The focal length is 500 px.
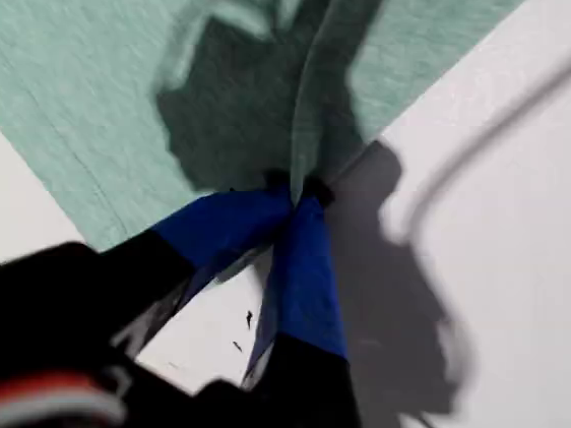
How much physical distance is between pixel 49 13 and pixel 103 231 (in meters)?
0.087

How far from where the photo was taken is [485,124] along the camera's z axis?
0.431ft

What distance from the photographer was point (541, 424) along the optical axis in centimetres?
18.4

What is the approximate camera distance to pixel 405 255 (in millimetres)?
163

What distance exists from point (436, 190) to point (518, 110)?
0.031 metres

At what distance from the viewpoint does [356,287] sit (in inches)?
7.02

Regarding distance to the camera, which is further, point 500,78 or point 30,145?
point 30,145

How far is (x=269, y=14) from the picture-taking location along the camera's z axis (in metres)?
0.134

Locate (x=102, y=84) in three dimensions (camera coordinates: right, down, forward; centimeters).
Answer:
(-6.3, -4.4, 17.3)

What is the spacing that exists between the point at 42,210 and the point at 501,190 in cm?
18.6

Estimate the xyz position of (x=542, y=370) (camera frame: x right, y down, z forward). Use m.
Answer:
(0.087, 0.053, 0.170)

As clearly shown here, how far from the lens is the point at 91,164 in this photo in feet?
0.639

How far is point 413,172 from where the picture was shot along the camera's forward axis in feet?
0.479

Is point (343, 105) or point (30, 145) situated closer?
point (343, 105)

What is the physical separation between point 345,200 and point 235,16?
2.51 inches

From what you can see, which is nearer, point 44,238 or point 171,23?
point 171,23

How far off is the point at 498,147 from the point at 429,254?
4.2cm

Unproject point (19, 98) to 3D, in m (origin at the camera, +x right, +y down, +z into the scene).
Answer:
(-0.100, -0.044, 0.190)

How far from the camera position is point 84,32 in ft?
0.539

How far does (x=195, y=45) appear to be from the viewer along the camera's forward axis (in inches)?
5.79

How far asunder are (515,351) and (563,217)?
5.6 cm
